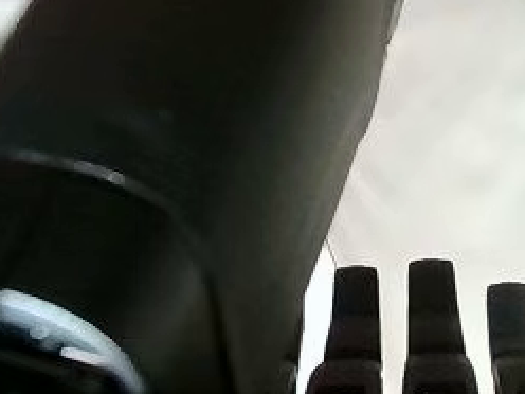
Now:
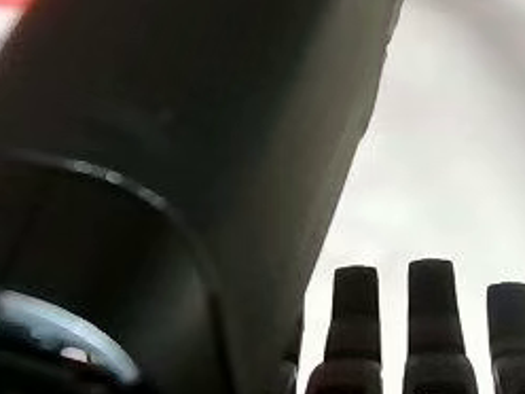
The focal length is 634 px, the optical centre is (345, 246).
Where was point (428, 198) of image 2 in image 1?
out of view
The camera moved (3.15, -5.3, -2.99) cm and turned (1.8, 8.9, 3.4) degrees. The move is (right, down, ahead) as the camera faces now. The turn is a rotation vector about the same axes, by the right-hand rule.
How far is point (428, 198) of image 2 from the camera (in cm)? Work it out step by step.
Match in image 1: out of view, so can't triangulate
Depth by eye ≈ 44.3 cm
